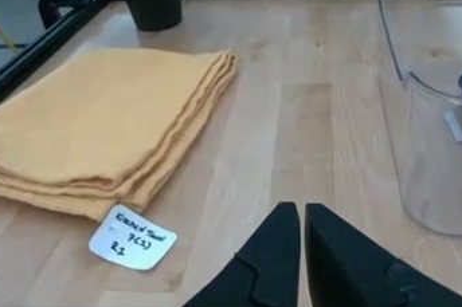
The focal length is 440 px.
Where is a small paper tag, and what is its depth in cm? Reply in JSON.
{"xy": [130, 241], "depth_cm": 29.1}
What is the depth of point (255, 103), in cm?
41.9
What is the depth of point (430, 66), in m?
0.451
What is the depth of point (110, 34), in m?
0.584
